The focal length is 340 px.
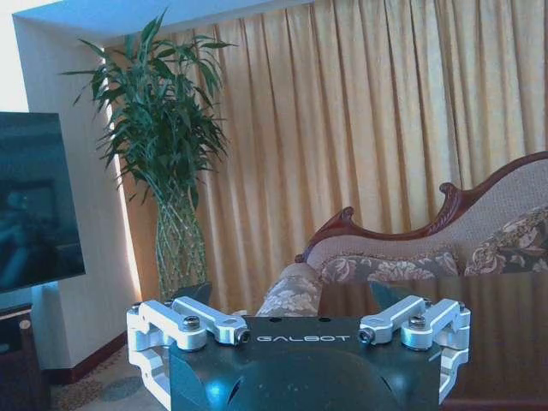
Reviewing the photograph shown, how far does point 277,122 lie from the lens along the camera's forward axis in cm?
250.7

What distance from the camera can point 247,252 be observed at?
2617 mm

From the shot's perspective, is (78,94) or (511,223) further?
(78,94)

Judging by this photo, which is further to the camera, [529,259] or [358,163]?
[358,163]

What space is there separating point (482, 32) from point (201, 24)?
6.456ft

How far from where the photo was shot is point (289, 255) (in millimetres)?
2596

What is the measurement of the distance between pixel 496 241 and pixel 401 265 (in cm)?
45.0

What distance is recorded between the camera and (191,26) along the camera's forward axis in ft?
8.313

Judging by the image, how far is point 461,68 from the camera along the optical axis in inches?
88.92

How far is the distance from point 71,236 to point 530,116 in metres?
2.974

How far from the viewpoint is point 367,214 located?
8.037 ft

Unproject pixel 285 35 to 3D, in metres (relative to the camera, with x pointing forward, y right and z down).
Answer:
(2.442, 0.073, -1.270)

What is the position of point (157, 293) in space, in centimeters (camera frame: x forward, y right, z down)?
(272.6, -96.0, 67.7)

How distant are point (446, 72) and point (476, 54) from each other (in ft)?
0.762

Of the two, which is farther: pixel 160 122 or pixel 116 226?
pixel 116 226

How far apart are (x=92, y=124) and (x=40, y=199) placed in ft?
2.902

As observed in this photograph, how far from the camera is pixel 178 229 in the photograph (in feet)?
6.480

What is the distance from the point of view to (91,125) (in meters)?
2.471

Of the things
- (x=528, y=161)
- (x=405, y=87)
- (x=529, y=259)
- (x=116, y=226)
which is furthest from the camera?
(x=116, y=226)

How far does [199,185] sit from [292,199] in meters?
0.731

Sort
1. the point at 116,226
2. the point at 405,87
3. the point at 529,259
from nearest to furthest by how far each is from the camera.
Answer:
the point at 529,259
the point at 405,87
the point at 116,226

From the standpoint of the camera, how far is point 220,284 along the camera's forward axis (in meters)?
2.650

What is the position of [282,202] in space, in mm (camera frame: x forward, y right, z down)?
(2565, 57, -55)
